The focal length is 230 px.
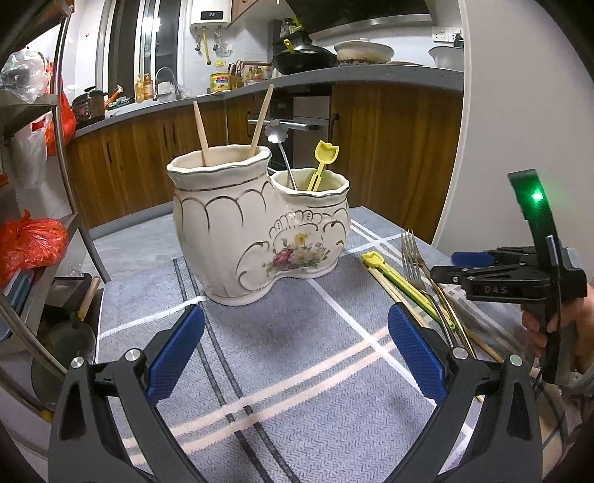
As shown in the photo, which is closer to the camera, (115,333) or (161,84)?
(115,333)

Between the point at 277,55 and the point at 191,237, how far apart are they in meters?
1.169

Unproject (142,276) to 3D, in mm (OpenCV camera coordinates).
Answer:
(-183, 40, 231)

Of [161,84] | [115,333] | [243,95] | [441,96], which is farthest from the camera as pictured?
[161,84]

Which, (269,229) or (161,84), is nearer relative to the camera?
(269,229)

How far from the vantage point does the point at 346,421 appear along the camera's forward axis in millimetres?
118

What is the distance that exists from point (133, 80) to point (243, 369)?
2302 mm

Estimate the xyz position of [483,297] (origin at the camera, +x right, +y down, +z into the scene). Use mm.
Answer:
(153, 43, 134)

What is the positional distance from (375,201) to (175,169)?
52.9 cm

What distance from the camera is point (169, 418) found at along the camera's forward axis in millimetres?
109

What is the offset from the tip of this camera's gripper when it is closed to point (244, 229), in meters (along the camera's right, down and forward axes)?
(-0.035, -0.045, 0.029)

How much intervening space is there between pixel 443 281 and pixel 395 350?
9.1cm

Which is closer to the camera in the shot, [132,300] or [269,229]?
[269,229]

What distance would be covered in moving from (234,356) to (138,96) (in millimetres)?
2152

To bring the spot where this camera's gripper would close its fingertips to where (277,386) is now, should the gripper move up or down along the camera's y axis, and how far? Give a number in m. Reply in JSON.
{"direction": "down", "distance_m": 0.069}

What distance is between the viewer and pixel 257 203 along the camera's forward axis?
161 mm

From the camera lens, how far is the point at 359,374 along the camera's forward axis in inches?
5.90

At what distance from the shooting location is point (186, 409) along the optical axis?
0.119 meters

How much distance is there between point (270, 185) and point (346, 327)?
5.40 inches

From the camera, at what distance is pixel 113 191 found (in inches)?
44.78

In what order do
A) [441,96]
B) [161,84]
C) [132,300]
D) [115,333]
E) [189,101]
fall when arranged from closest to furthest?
[115,333] < [132,300] < [441,96] < [189,101] < [161,84]

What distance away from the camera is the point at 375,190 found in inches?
21.96

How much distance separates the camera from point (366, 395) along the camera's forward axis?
13.4 cm

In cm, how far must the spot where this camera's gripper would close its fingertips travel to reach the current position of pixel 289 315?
7.8

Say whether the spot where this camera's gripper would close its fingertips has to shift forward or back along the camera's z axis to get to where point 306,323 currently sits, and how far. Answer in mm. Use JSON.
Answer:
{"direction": "forward", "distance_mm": 63}

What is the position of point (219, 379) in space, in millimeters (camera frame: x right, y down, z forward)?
(-56, 103, 144)

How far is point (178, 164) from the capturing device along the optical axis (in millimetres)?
163
